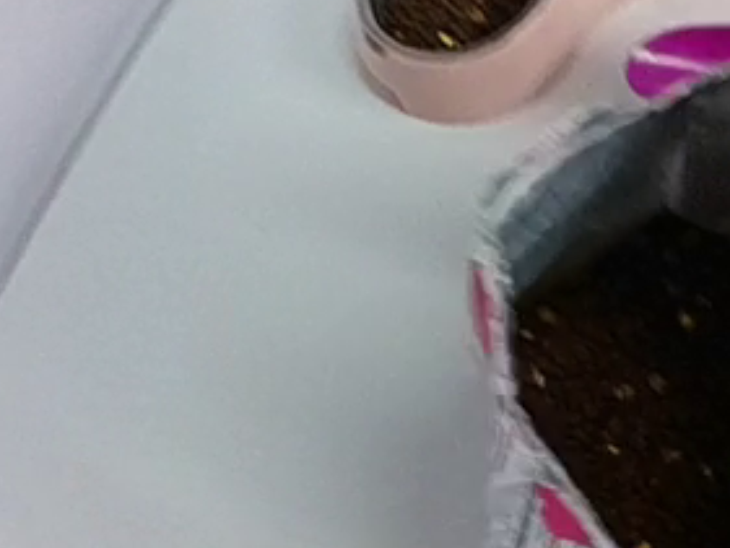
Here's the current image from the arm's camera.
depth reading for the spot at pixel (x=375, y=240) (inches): 22.2
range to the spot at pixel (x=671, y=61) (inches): 18.8
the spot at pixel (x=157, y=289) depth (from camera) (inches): 24.0
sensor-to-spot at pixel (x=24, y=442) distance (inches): 23.8
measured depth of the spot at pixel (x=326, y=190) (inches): 23.2
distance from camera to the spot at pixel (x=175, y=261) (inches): 24.1
